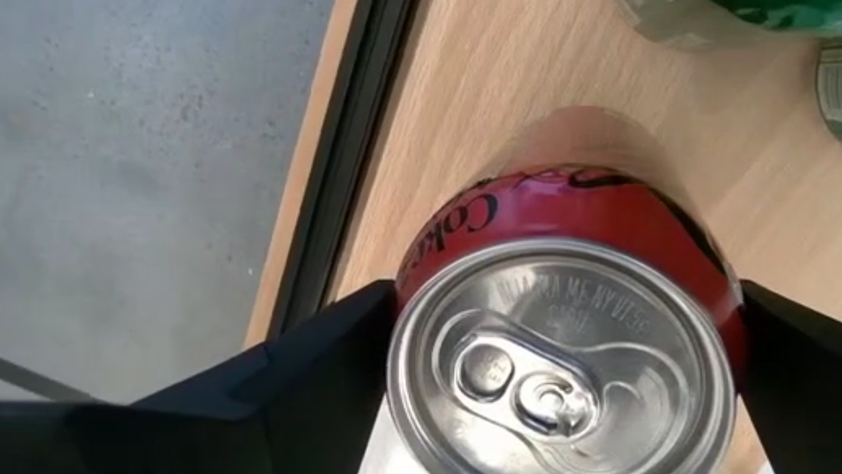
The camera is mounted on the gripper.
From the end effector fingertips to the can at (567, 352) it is 2.9 centimetres.
